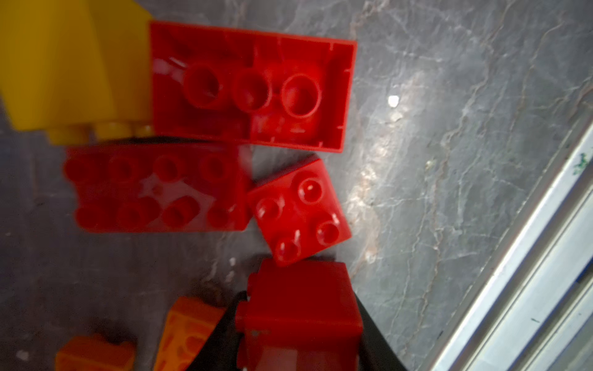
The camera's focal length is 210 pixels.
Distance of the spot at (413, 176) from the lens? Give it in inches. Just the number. 3.7
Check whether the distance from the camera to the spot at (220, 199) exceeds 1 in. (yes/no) Yes.
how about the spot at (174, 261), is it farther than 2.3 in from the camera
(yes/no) Yes.
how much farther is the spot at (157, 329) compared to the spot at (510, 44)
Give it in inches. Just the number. 1.2
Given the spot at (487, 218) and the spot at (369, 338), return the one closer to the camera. spot at (369, 338)
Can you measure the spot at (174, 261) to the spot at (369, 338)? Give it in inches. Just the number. 3.7
